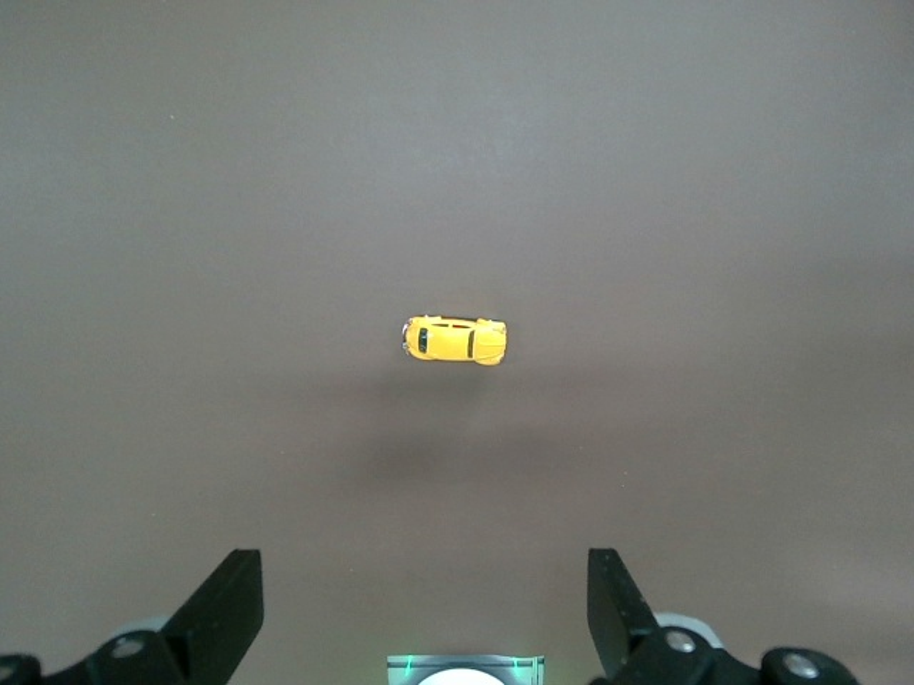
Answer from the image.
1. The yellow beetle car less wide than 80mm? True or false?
true
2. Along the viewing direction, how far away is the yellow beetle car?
I'd say 569mm.
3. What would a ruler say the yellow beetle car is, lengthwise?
It's about 109mm long.
